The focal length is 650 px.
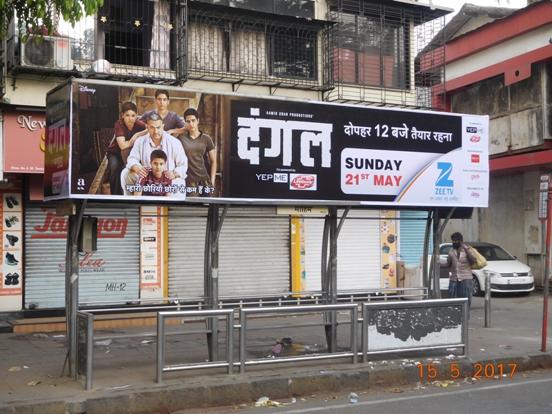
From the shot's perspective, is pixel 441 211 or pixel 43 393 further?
pixel 441 211

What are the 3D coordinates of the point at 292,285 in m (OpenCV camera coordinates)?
(0.38, 1.82, 15.12)

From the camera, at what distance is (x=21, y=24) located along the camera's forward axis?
924 centimetres

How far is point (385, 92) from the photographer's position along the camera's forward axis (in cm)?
1598

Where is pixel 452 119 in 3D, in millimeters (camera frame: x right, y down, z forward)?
(2818, -1406, 10391)

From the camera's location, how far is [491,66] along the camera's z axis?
22016 millimetres

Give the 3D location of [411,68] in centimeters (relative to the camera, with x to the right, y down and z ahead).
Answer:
(342, -349, 1641)

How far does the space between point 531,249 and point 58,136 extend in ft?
57.7

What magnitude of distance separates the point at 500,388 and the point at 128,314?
771cm

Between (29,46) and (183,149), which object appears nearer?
(183,149)

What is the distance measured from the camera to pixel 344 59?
15562mm

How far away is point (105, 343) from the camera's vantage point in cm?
1104

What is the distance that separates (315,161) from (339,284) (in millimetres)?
6963

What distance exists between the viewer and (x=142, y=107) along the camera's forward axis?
8219 millimetres

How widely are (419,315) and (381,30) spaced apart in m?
8.81

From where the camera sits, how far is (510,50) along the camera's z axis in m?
21.2

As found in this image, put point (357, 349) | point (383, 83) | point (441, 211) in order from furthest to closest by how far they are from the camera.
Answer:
point (383, 83) → point (441, 211) → point (357, 349)

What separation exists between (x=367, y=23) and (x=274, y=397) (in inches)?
419

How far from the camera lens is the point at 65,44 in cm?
1238

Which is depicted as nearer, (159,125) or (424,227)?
(159,125)

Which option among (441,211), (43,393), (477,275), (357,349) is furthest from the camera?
(477,275)

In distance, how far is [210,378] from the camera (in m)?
8.18

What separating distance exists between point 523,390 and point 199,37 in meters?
9.63
